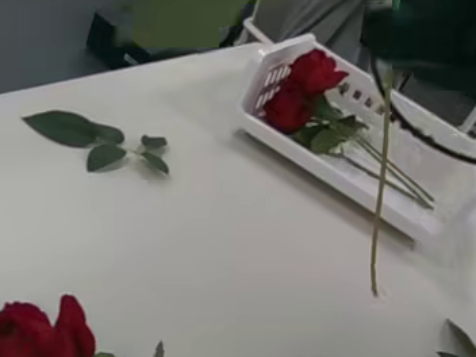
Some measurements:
> please estimate depth for the red flower at pixel (313, 73)
about 782mm
> Grasp planning: width of the red flower at pixel (313, 73)?
about 68mm
